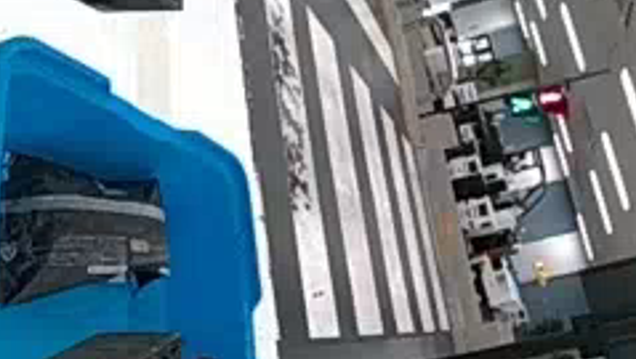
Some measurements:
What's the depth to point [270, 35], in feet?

10.3 ft

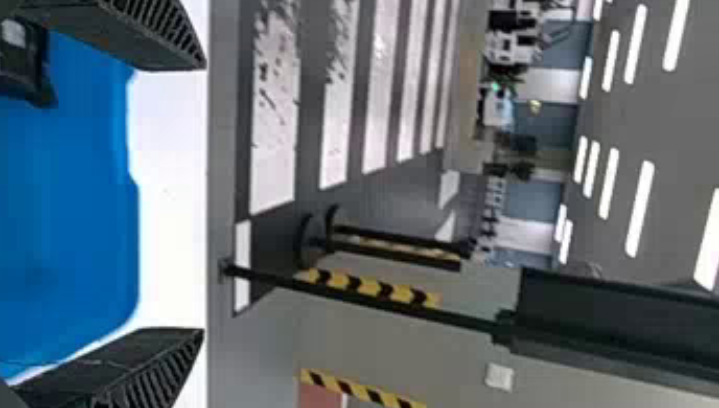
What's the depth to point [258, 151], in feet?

6.7 ft

